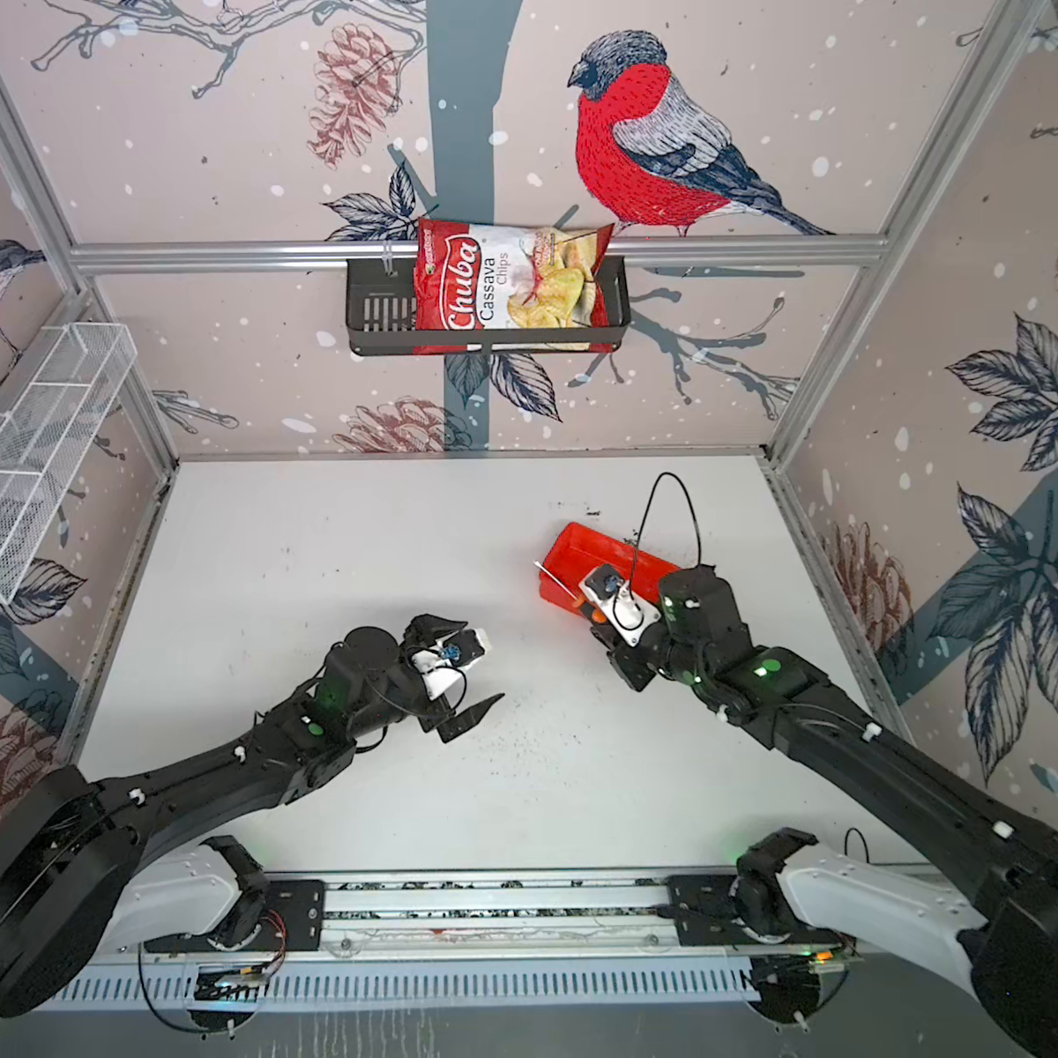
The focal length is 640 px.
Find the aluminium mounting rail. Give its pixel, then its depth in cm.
(547, 914), 75.7 cm
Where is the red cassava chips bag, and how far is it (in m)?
(467, 275), 0.892 m
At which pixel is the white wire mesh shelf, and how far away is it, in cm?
(20, 459), 79.8 cm
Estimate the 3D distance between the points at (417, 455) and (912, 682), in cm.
88.6
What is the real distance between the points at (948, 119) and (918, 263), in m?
0.185
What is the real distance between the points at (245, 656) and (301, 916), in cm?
36.2
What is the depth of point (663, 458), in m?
1.250
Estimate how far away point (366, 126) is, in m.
0.850
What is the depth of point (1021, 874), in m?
0.413
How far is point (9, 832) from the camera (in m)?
0.440
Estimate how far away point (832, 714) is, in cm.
53.5
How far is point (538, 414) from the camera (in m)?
1.221
